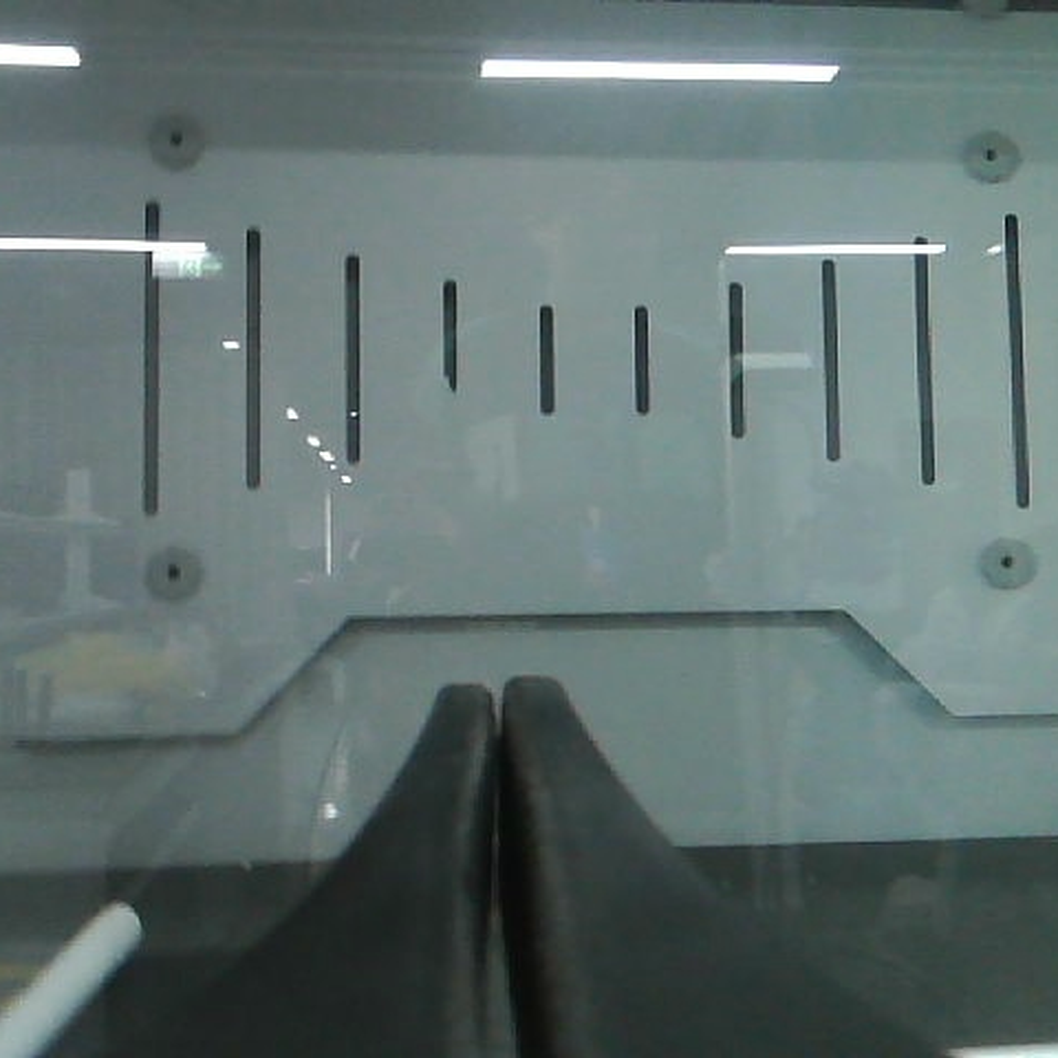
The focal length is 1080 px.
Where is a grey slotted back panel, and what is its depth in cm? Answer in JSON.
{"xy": [545, 441], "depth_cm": 110.5}
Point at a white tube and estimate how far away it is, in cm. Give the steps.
Location: (49, 995)
Endpoints: (37, 975), (78, 1015)
Apparent size = √((78 - 37)² + (1015 - 975)²) = 57 px
True size ≈ 3.8 cm
Depth = focal length × true size / apparent size = 1080 × 3.8 / 57 = 72.0 cm
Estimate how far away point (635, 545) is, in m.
1.105
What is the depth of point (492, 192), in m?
1.122
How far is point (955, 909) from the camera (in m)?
0.920
